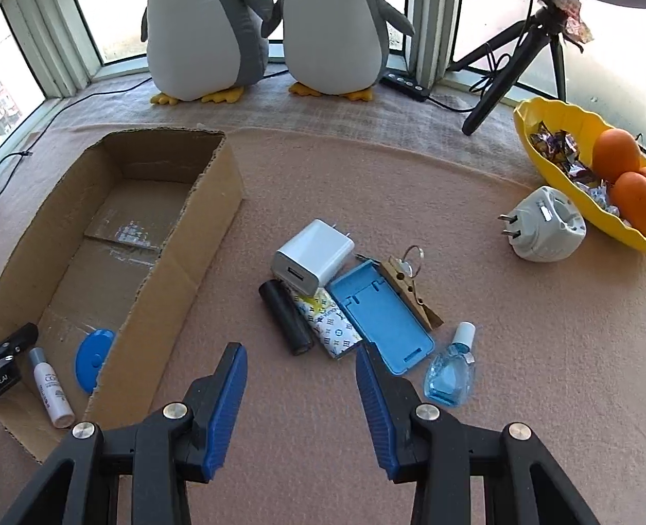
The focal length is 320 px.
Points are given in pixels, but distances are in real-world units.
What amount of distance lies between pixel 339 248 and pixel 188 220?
0.323 feet

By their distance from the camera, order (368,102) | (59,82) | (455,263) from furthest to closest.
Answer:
(59,82)
(368,102)
(455,263)

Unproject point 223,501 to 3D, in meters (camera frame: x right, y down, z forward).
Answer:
(-0.059, 0.147, 0.147)

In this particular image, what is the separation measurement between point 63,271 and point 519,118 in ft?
1.50

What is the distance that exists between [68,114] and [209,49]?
0.38 meters

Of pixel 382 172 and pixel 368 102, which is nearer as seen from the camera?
pixel 382 172

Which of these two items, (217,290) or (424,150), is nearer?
(217,290)

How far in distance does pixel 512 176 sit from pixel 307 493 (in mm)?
331

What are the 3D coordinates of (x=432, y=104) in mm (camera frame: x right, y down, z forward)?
(140, -197, 347)

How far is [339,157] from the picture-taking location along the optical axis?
11.39 inches

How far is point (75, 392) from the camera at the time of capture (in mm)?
172

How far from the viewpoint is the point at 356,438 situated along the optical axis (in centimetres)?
17.0

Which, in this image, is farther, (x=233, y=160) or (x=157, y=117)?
(x=157, y=117)

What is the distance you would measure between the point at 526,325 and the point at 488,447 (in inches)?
6.85

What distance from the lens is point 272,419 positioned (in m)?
0.18

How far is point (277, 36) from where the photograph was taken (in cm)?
40.1

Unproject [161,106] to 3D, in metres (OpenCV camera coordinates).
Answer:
(-0.227, -0.227, 0.374)

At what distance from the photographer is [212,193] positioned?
20.4 centimetres

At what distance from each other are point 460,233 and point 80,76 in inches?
30.57

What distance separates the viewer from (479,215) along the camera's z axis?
25.1cm

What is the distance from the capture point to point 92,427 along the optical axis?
59 mm

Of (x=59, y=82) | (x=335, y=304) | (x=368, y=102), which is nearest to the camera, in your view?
(x=335, y=304)

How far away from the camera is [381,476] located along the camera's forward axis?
15.6 cm
